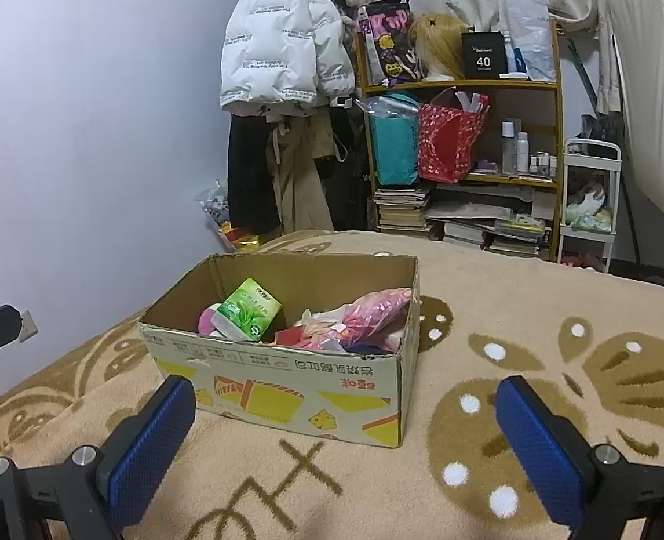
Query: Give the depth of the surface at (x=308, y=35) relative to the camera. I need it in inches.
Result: I'd say 37.4 inches.
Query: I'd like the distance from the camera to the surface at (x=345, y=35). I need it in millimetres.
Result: The camera is 1049 millimetres from the surface at (x=345, y=35).
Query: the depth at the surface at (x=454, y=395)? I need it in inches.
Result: 12.3 inches, roughly.
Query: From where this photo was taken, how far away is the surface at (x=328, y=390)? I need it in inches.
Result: Roughly 10.1 inches.
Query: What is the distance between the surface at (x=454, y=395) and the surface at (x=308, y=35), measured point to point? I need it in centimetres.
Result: Best guess: 108.7 centimetres.
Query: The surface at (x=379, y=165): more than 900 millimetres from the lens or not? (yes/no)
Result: yes
